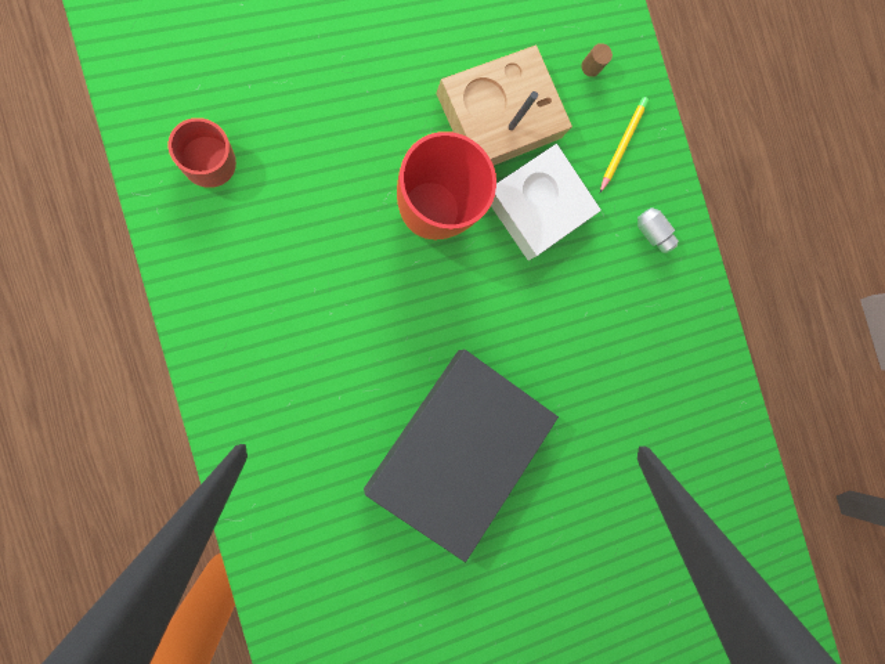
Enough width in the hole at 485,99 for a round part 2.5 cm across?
yep
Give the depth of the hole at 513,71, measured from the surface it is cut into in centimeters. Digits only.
0.4
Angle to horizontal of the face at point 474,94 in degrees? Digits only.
0
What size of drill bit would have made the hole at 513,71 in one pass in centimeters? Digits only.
1.7
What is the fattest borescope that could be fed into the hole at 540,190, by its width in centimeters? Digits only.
3.6
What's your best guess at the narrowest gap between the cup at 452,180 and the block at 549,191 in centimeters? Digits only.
2.0
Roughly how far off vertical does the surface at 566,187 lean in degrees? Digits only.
89
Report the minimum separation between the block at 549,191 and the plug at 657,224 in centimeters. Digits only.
4.5
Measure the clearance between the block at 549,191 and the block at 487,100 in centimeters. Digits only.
0.8
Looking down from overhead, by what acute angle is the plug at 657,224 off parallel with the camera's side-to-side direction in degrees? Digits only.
50
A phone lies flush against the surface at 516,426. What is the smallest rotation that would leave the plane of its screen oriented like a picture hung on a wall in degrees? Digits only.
90
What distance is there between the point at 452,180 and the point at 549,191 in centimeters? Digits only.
9.5
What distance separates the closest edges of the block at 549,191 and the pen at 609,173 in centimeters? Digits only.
2.1
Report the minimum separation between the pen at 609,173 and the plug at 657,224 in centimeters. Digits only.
4.4
